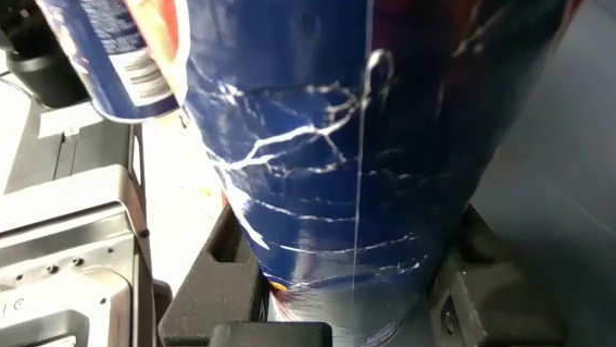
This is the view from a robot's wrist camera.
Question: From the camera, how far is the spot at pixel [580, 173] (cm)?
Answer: 20.4 cm

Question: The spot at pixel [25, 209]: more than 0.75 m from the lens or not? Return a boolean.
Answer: false

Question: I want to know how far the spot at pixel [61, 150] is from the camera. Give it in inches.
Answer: 16.6 in

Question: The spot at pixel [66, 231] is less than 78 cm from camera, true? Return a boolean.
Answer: true

